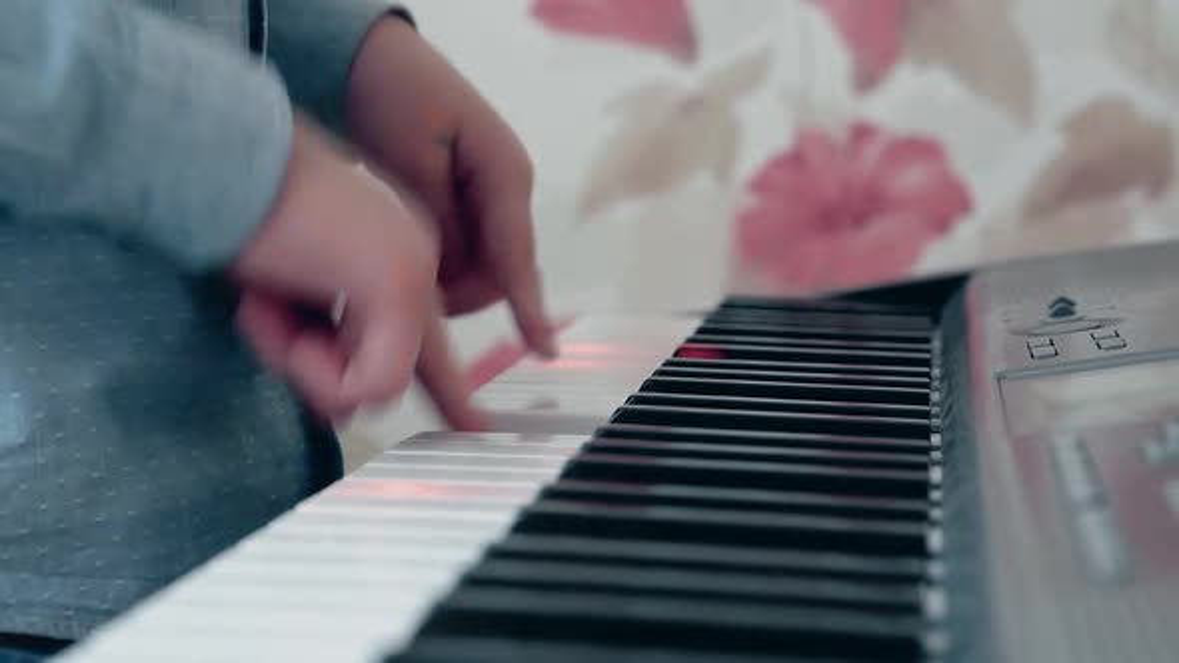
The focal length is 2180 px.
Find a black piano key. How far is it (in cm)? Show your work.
Pixel: (696, 584)
Edges: (472, 572), (920, 600)
Size in pixels = sqrt((920 - 472)^2 + (600 - 572)^2) = 449 px
Physical size ≈ 8.0 cm
Depth = focal length * physical size / size in pixels = 2180 * 8.0 / 449 = 38.8 cm
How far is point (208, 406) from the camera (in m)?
0.577
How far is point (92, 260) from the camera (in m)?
0.550
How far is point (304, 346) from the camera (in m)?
0.498
